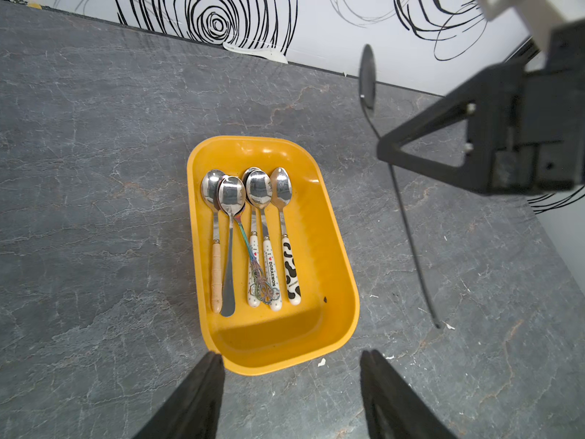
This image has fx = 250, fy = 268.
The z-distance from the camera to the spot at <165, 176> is 32.5 centimeters.
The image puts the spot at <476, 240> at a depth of 48.2 centimeters.
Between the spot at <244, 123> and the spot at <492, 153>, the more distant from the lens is the spot at <244, 123>.
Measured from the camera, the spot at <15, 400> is 20.1 centimeters away.
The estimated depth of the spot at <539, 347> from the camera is 41.9 centimeters.
